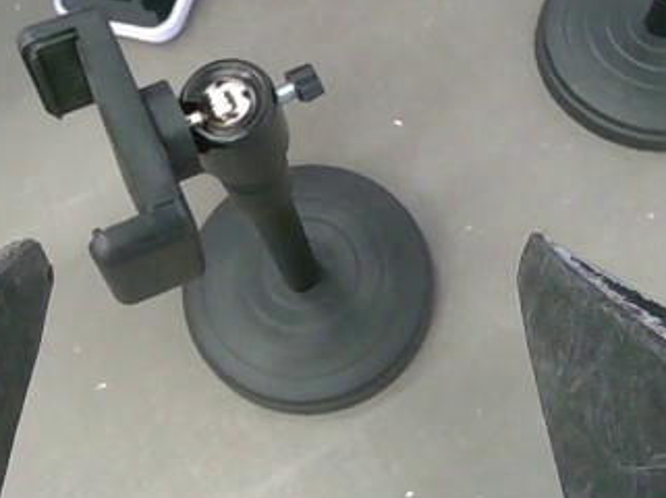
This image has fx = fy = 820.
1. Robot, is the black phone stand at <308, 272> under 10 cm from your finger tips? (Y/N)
N
